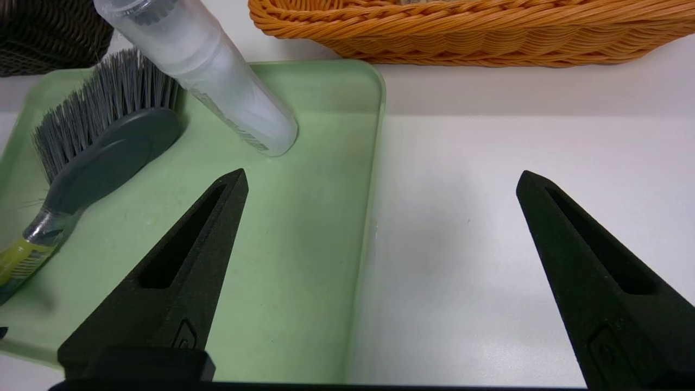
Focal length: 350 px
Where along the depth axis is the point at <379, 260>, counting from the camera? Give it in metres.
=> About 0.246 metres from the camera.
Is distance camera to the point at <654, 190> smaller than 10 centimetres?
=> No.
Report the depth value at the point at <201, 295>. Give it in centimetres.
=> Its depth is about 8.2 centimetres.
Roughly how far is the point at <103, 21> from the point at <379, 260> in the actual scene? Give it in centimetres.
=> About 38.4 centimetres apart.
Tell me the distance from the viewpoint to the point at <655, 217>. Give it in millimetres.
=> The depth is 215 millimetres.
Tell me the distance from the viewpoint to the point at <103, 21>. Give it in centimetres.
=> It's about 36.9 centimetres away.
